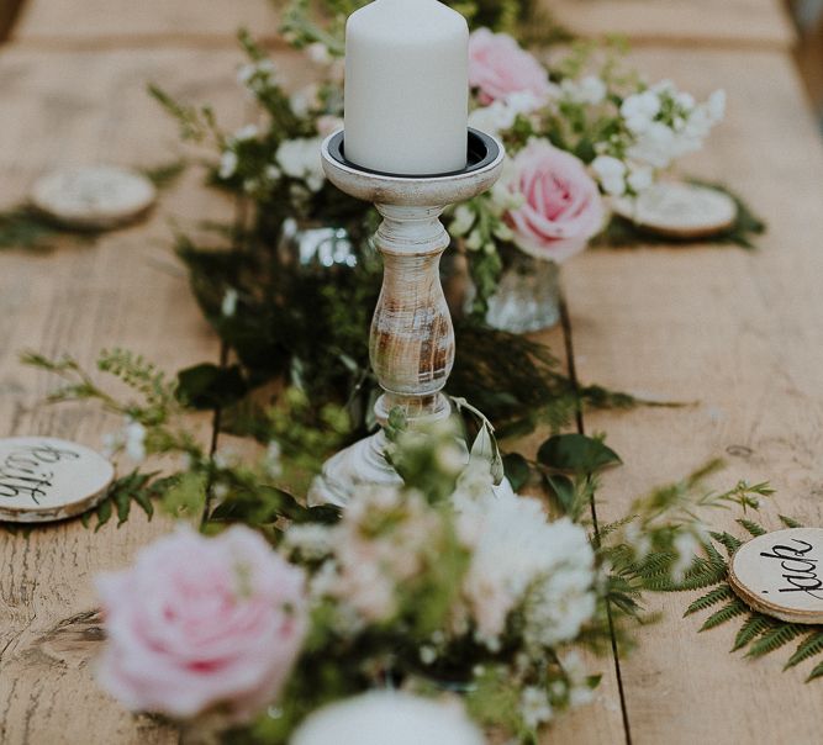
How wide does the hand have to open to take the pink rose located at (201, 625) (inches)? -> Just about 3.2 inches.
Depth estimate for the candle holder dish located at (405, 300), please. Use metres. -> It's about 0.996 metres away.
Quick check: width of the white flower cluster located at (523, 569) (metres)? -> Close to 0.061 metres.
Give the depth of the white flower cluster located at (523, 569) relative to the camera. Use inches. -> Somewhere near 32.4 inches.
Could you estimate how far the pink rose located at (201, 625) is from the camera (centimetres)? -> Its depth is about 76.8 centimetres.
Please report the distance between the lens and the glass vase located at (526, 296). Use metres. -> Depth: 1.275 metres.
